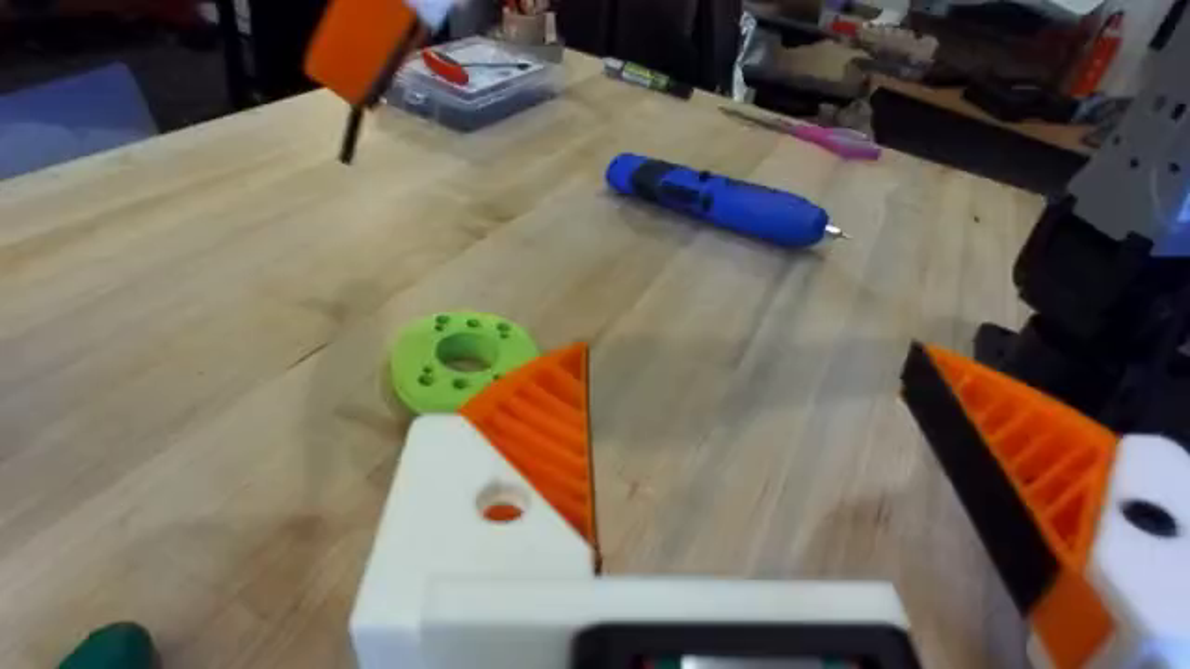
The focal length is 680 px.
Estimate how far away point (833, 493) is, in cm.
38.7
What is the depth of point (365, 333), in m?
0.435
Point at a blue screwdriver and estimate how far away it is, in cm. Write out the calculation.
Pixel: (763, 212)
Edge pixels: (608, 165), (845, 237)
Apparent span = √((845 - 608)² + (237 - 165)²) = 248 px
Physical span ≈ 23.4 cm
Depth = focal length · physical span / apparent span = 680 · 23.4 / 248 = 64.2 cm
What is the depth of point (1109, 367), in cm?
38.3
